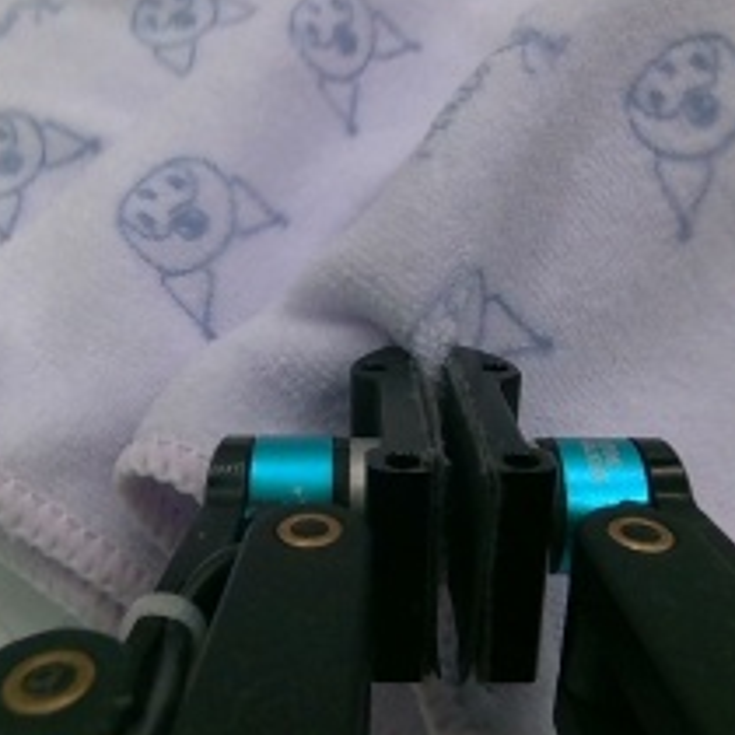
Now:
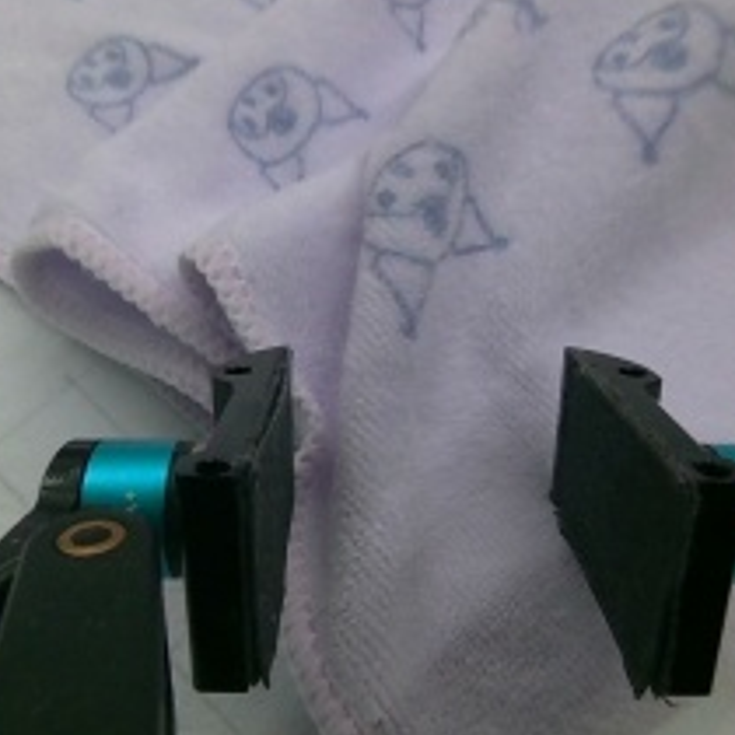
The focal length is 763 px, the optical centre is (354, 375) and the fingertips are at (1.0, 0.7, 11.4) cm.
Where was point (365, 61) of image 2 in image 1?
[287, 151]
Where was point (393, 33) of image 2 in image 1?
[321, 114]
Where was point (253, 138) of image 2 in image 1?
[153, 238]
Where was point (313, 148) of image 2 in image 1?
[226, 263]
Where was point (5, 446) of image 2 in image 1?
out of view
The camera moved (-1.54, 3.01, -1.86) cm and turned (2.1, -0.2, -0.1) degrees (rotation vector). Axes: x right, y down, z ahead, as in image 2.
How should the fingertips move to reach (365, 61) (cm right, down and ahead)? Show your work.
In image 1: (287, 151)
Lens distortion: small
Corrected for the turn = (287, 151) rotated by (-2.1, 0.2, 0.1) degrees = (291, 181)
Parallax in y = 181 - 61 = 120 px
Pixels from centre = 181 - 375 = -194 px
Depth = (focal length * move down - pixels from centre * move ahead) / parallax = (763 * 3.01 - (-194) * (-1.86)) / 120 = (2296.63 - 360.84) / 120 = 1935.79 / 120 = 16.1 cm
Right of the camera = (x - centre x) * depth / focal length = (365 - 354) * 16.1 / 763 = 0.2 cm
Down from the camera = (y - centre y) * depth / focal length = (61 - 375) * 16.1 / 763 = -6.6 cm
Offset = (right, down, depth) - fingertips = (0.2, -6.6, 16.1) - (1.0, 0.7, 11.4) = (-0.8, -7.3, 4.7) cm
Between the fingers? no
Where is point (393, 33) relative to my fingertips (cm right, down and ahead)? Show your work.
In image 1: (321, 114)
Lens distortion: small
Corrected for the turn = (321, 114) rotated by (-2.1, 0.2, 0.1) degrees = (324, 145)
Parallax in y = 145 - 33 = 112 px
Pixels from centre = 145 - 375 = -230 px
Depth = (focal length * move down - pixels from centre * move ahead) / parallax = (763 * 3.01 - (-230) * (-1.86)) / 112 = (2296.63 - 427.8) / 112 = 1868.83 / 112 = 16.7 cm
Right of the camera = (x - centre x) * depth / focal length = (393 - 354) * 16.7 / 763 = 0.9 cm
Down from the camera = (y - centre y) * depth / focal length = (33 - 375) * 16.7 / 763 = -7.5 cm
Offset = (right, down, depth) - fingertips = (0.9, -7.5, 16.7) - (1.0, 0.7, 11.4) = (-0.1, -8.2, 5.3) cm
Between the fingers? no
